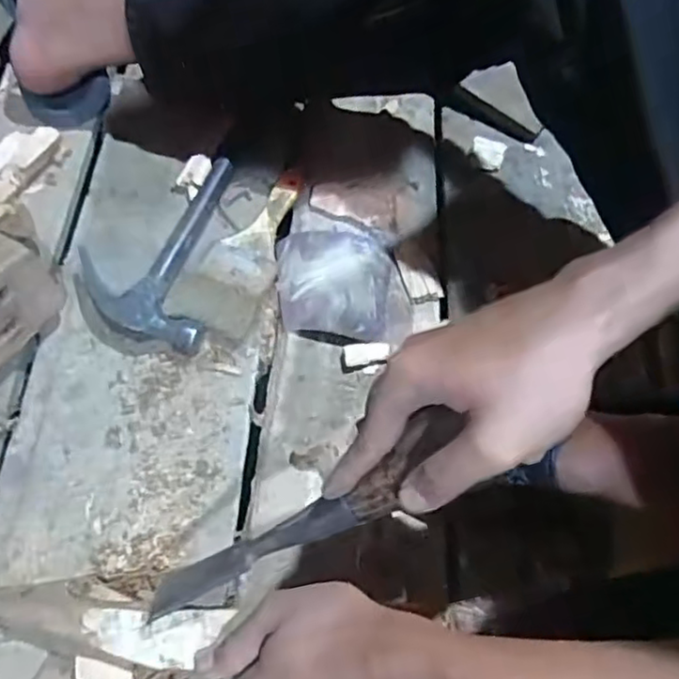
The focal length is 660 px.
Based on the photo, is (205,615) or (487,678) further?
(205,615)

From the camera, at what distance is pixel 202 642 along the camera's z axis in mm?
409

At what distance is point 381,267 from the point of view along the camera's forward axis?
1.929 ft

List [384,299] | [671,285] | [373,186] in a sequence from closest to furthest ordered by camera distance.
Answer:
1. [671,285]
2. [384,299]
3. [373,186]

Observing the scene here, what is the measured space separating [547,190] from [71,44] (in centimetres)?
46.8

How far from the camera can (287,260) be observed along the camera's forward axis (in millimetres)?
601

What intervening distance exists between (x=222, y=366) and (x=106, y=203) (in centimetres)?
21.0

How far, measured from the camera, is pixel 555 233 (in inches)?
24.73

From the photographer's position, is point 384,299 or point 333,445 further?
point 384,299

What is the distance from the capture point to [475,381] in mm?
309

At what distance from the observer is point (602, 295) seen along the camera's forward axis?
0.990 feet

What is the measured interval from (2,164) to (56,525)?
1.113 ft

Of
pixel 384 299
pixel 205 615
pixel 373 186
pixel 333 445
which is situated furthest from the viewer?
pixel 373 186

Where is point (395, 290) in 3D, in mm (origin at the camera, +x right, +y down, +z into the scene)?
(51, -44, 590)

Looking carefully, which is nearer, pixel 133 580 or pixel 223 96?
pixel 133 580

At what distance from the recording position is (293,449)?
516mm

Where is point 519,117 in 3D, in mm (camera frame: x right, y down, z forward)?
(187, -230, 680)

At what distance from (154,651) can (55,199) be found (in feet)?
1.348

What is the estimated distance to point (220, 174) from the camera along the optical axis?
60.4 cm

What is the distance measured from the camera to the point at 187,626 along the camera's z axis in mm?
411

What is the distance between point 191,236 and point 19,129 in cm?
23.1

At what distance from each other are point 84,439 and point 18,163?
0.913 ft

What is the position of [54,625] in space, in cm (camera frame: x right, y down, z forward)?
(-18.4, 18.5, 42.5)
